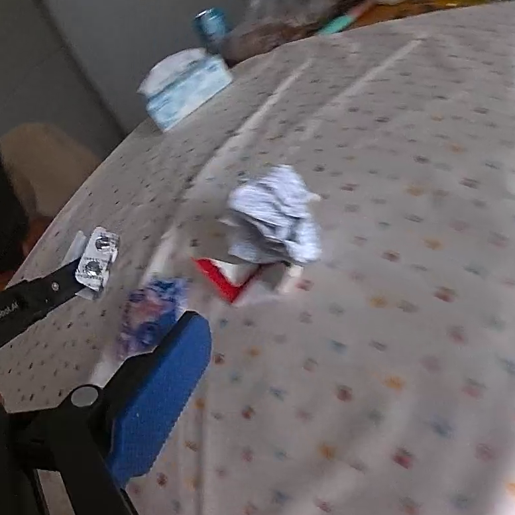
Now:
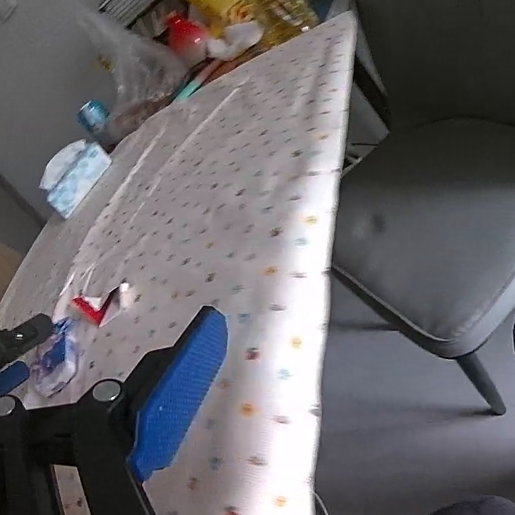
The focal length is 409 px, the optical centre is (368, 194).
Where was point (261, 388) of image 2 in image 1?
out of view
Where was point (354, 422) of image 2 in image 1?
hidden
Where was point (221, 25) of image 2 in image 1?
out of view
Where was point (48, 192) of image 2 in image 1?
[148, 98]
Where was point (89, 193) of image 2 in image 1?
[197, 109]
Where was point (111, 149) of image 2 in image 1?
[230, 66]
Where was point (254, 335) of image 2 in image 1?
out of view
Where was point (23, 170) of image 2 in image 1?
[113, 65]
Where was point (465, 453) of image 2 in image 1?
hidden
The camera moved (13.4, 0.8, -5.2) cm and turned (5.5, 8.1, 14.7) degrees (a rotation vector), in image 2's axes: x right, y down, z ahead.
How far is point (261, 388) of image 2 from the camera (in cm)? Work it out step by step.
In image 1: out of view, so can't triangulate
Estimated depth: about 18.5 cm
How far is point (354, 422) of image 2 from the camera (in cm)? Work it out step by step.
In image 1: hidden, so can't triangulate
Estimated depth: about 86.6 cm
